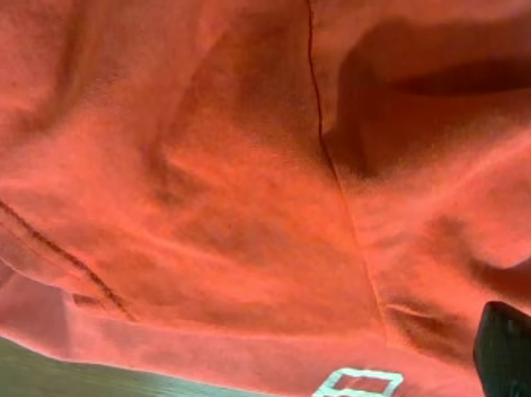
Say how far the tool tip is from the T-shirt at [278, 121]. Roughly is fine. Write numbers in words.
eight centimetres
